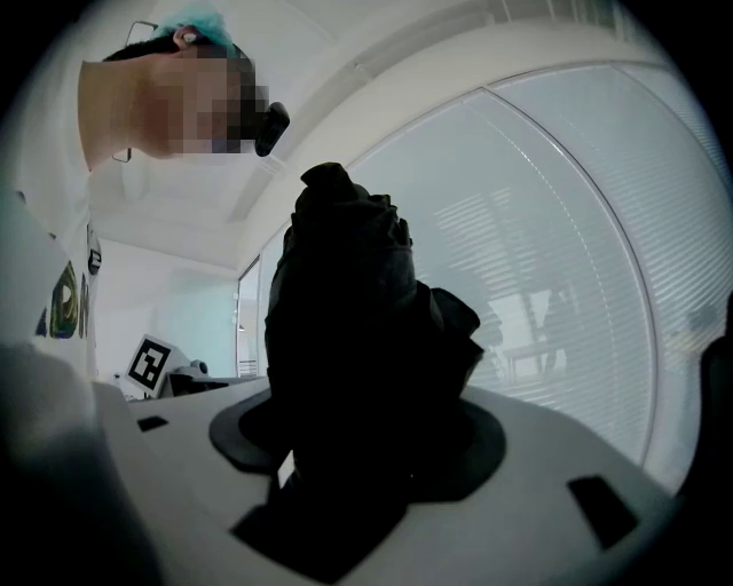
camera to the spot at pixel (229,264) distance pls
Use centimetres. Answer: 199.1 cm.
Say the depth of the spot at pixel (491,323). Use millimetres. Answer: The spot at pixel (491,323) sits about 442 mm away.
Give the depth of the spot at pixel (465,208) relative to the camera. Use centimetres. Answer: 52.9 cm from the camera.
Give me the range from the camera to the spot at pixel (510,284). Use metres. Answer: That's 0.423 m.
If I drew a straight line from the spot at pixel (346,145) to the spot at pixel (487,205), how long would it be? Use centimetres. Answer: Roughly 108.1 cm in a straight line.
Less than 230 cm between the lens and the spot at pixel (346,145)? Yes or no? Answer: yes
